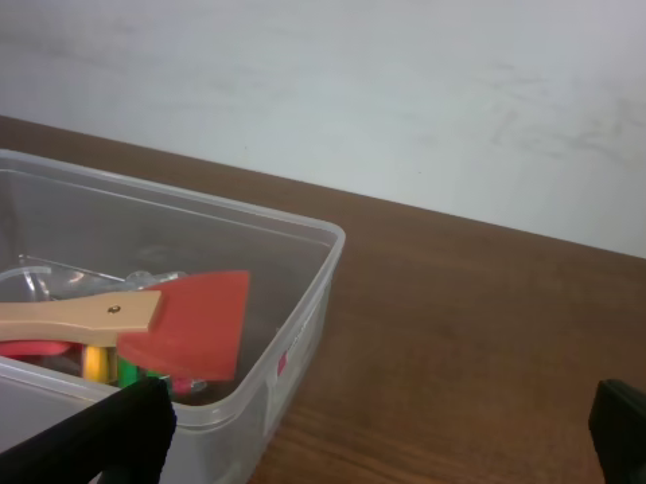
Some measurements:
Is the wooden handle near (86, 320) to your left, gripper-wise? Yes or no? yes
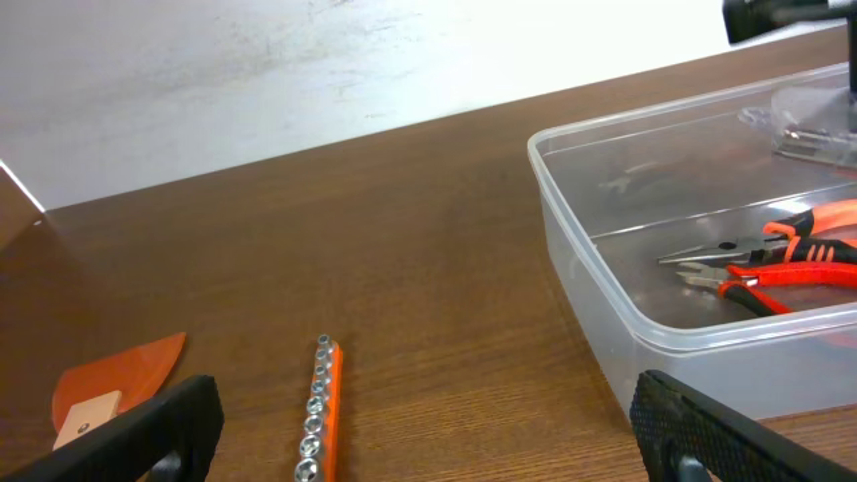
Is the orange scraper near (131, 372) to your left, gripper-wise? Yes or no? yes
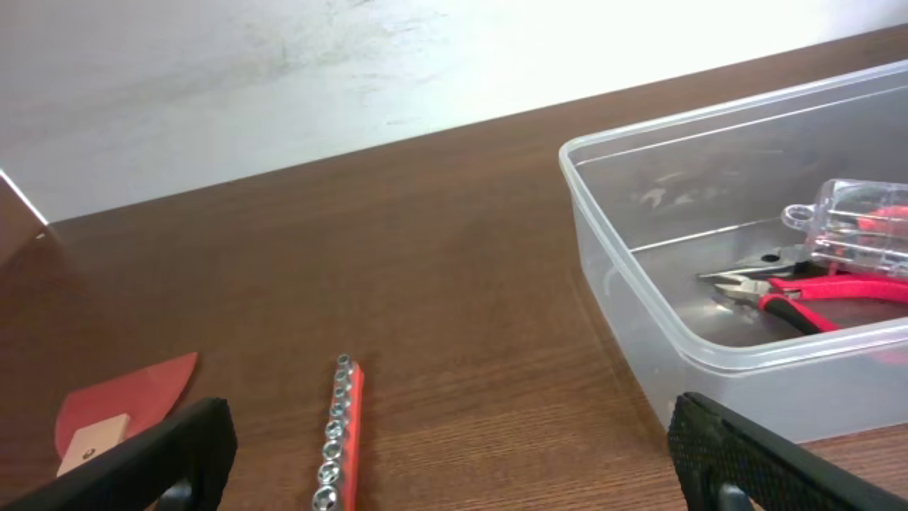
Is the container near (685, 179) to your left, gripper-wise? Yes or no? no
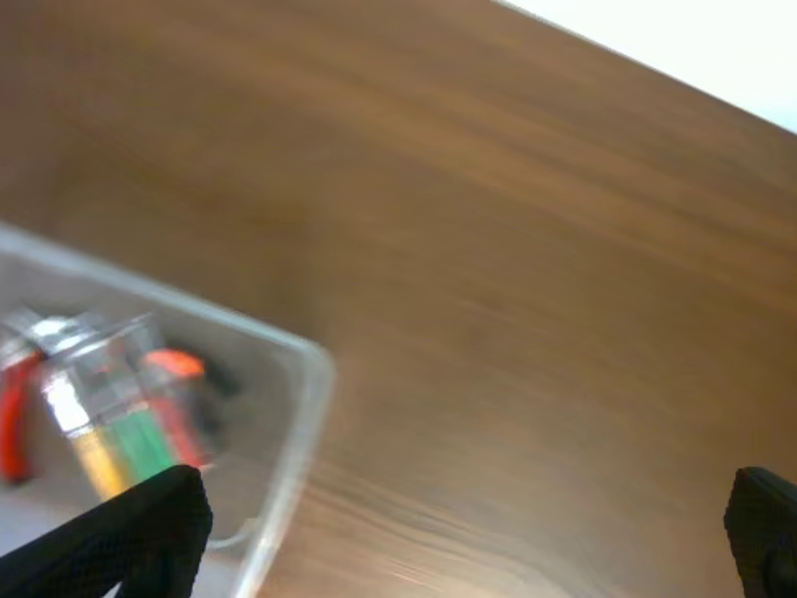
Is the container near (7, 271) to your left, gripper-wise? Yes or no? yes
